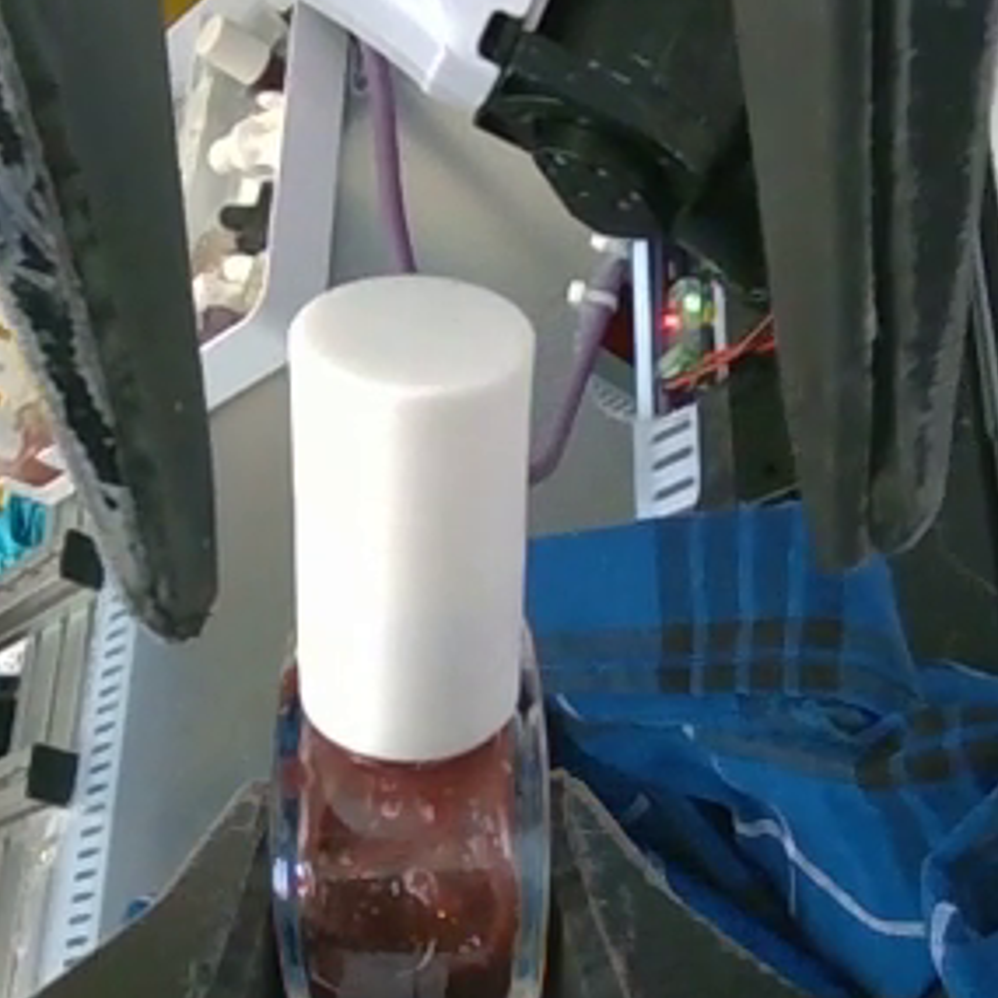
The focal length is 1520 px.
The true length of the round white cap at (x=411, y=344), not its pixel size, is 34 mm.
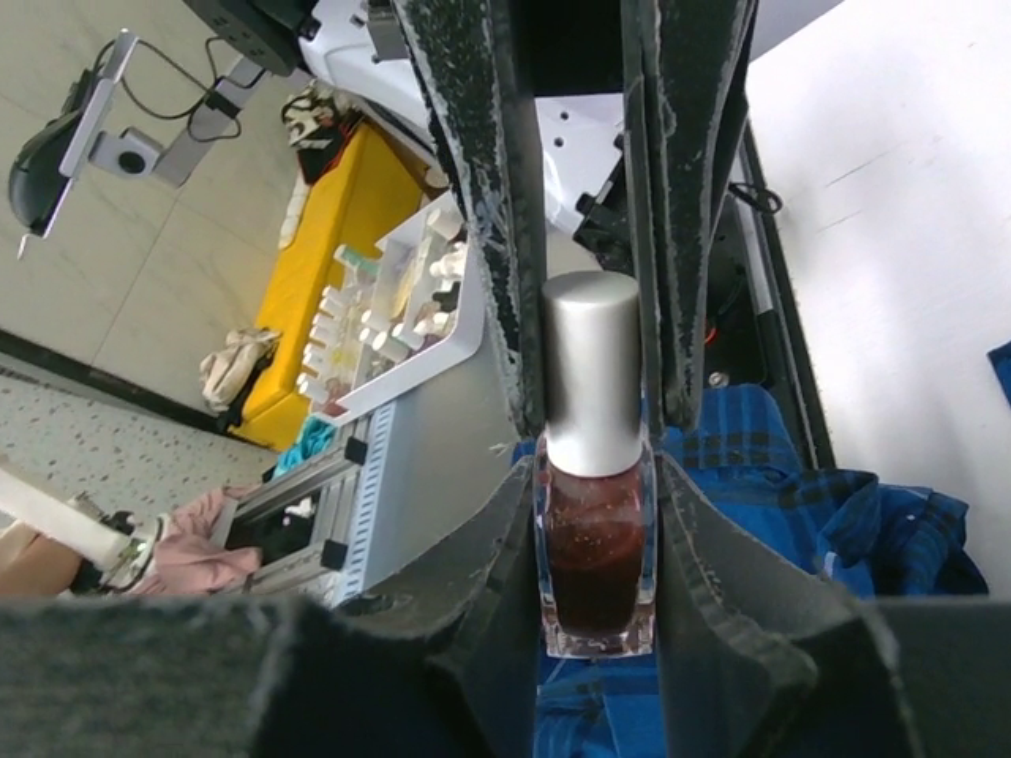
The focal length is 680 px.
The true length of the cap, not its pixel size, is 33 mm.
